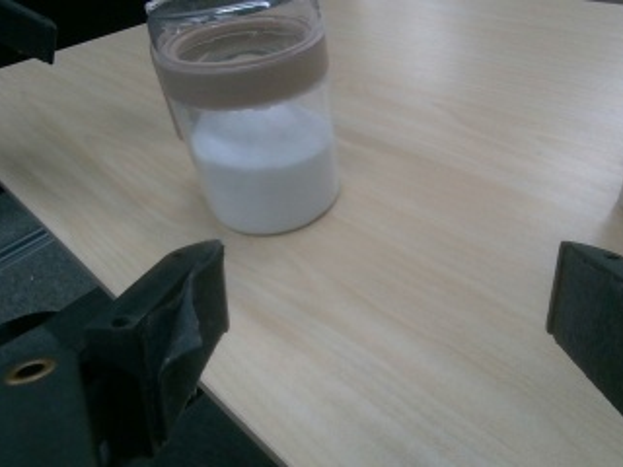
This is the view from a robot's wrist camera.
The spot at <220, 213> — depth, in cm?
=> 23.9
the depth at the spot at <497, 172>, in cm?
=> 25.5
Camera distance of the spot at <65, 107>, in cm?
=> 39.7
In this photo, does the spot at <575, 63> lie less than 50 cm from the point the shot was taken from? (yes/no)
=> yes
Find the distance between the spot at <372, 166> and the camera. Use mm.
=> 276
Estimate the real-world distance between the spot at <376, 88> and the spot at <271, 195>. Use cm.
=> 19.2
